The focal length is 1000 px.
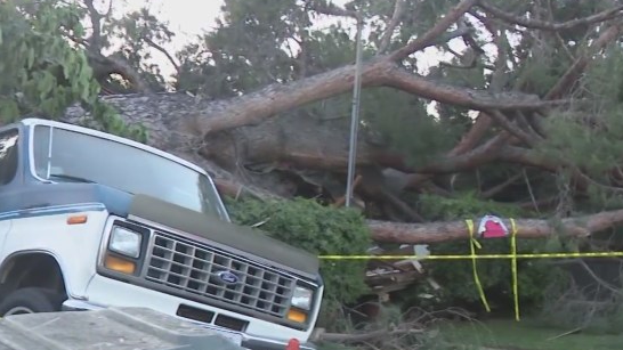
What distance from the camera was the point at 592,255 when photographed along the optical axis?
14.2 m

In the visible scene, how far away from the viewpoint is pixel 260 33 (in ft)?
62.2

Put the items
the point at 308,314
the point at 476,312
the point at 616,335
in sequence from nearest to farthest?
the point at 308,314, the point at 616,335, the point at 476,312

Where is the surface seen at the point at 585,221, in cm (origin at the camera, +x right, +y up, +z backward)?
(380, -65, -1360)

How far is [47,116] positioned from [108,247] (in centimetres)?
452

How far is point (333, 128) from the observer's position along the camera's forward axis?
592 inches

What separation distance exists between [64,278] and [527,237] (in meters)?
8.52

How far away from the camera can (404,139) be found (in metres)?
14.9

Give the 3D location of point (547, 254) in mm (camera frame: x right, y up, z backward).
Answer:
(3313, -1123, -13852)

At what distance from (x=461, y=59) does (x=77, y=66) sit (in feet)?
28.0

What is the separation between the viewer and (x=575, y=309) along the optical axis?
1442 centimetres

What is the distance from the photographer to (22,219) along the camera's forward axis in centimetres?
685

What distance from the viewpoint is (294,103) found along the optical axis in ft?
42.4

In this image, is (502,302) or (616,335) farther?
(502,302)

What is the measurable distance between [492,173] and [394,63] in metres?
4.45

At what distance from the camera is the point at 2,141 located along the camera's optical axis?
25.4 feet

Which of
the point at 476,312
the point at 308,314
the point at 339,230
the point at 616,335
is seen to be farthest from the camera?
the point at 476,312

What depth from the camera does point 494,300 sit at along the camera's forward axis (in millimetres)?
16248

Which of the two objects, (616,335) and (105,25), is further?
(105,25)

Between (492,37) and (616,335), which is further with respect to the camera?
(492,37)

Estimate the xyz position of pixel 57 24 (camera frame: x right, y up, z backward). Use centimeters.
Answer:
(-244, 145, -986)

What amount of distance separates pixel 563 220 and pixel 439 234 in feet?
6.29

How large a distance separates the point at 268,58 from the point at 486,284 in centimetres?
630
